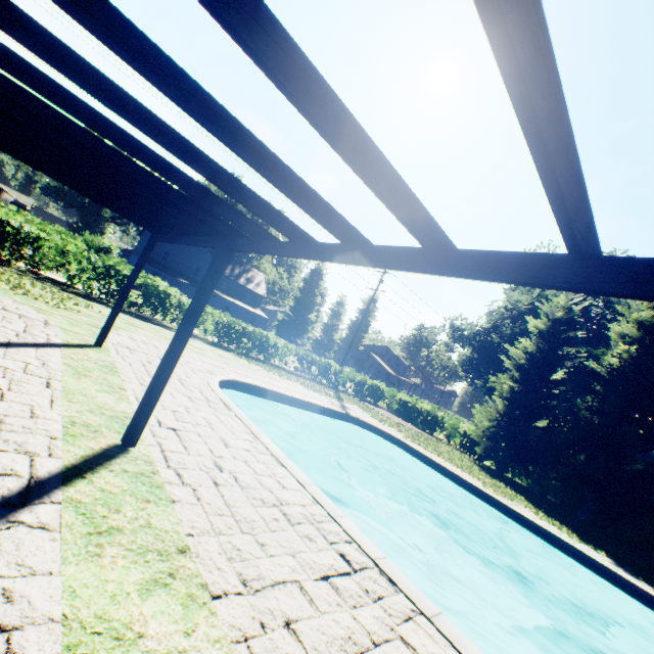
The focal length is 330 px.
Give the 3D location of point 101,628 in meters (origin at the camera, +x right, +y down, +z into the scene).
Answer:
(-1.42, 1.90, 2.06)

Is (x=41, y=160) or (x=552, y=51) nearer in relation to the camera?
(x=552, y=51)

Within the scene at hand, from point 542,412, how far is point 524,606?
11.1 m

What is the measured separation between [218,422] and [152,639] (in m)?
4.55

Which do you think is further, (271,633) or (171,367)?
(171,367)

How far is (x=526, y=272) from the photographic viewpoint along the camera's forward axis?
1586mm

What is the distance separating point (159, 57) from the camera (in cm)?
166

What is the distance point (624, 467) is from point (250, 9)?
78.0 ft

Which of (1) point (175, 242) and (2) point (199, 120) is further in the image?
(1) point (175, 242)

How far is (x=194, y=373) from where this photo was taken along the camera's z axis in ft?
31.7

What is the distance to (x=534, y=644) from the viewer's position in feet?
29.0

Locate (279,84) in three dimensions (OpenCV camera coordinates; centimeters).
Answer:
(-19, -95, 128)

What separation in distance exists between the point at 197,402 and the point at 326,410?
27.4ft

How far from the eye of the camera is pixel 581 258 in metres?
1.45

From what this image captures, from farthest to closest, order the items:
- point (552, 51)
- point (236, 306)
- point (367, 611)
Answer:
point (236, 306), point (367, 611), point (552, 51)

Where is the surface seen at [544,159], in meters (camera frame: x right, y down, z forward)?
(0.71, -0.55, 1.07)

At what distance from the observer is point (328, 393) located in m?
19.8

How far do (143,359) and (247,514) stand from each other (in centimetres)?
623

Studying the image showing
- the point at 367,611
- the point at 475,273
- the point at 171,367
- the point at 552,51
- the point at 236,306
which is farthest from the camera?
the point at 236,306

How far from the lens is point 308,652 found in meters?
2.55

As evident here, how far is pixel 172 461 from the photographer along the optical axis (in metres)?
4.36

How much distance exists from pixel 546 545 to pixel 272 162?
551 inches

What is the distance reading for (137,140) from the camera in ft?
9.72
